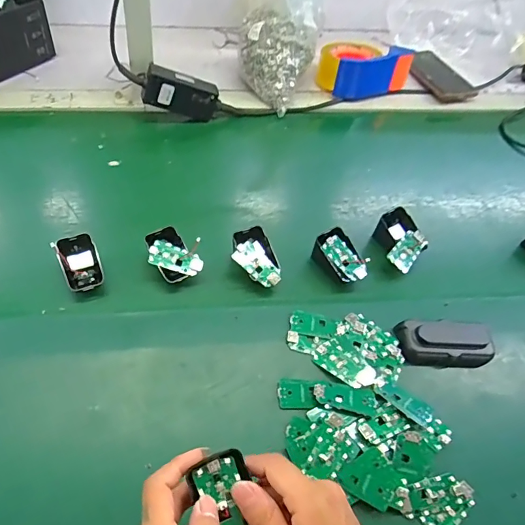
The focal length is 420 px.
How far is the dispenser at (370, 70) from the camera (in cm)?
75.3
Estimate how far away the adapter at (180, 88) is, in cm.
66.3
